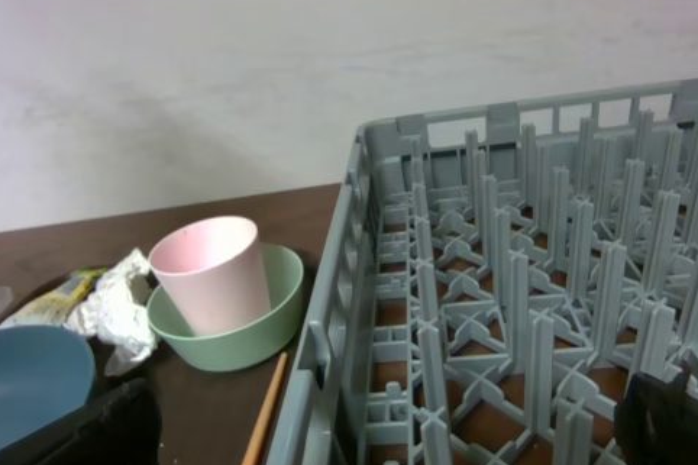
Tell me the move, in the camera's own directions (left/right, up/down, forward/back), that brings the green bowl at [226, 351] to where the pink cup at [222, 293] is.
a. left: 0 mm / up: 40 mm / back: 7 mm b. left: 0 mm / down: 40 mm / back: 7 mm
a. left: 0 mm / up: 40 mm / back: 7 mm
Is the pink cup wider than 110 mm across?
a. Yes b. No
b. No
